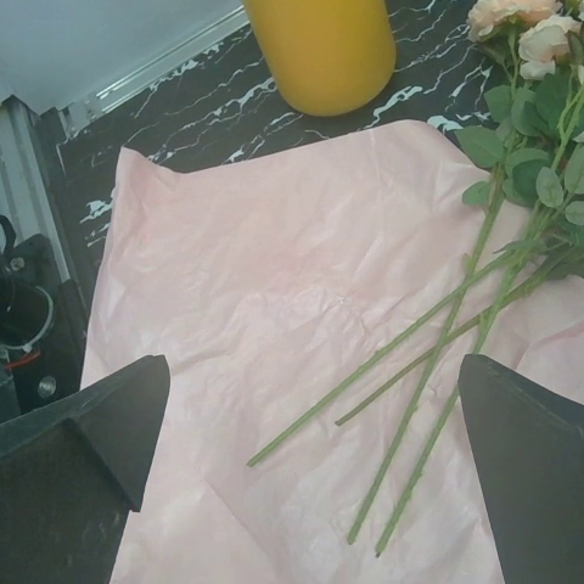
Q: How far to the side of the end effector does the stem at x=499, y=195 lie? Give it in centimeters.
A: It's 14.9 cm to the right.
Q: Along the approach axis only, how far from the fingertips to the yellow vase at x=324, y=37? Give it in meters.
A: Around 0.355 m forward.
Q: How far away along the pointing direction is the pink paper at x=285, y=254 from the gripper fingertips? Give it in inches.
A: That'd be 10.0 in.
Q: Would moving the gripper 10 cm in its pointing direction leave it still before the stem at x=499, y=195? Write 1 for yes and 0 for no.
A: 1
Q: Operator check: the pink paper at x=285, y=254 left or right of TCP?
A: Left.
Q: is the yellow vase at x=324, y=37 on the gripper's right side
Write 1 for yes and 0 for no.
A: 1
